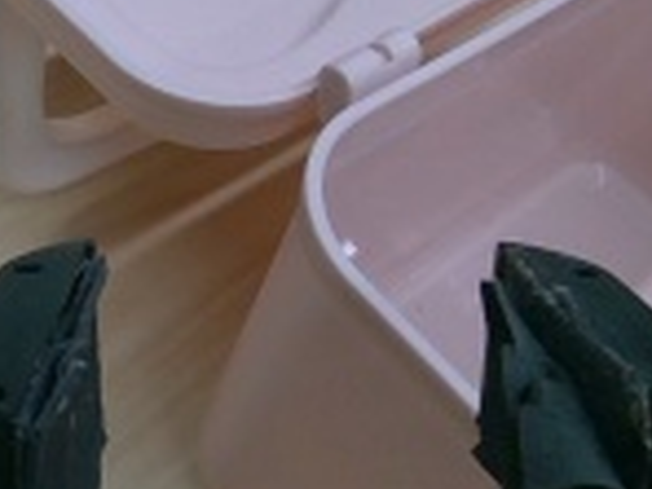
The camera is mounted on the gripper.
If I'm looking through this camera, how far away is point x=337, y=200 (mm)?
The camera sees point x=337, y=200 at a depth of 199 mm.
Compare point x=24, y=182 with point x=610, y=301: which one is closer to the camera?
Looking at point x=24, y=182 and point x=610, y=301, the camera sits closer to point x=610, y=301.
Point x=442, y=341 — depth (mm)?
The depth of point x=442, y=341 is 308 mm.
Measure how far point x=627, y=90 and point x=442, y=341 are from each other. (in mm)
Taking depth into account, point x=627, y=90 and point x=442, y=341 are 101 mm apart.
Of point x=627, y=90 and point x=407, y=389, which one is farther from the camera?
In terms of distance to the camera, between point x=407, y=389 and point x=627, y=90 the larger belongs to point x=627, y=90.
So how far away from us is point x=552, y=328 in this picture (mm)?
Point x=552, y=328 appears at a camera distance of 96 mm.
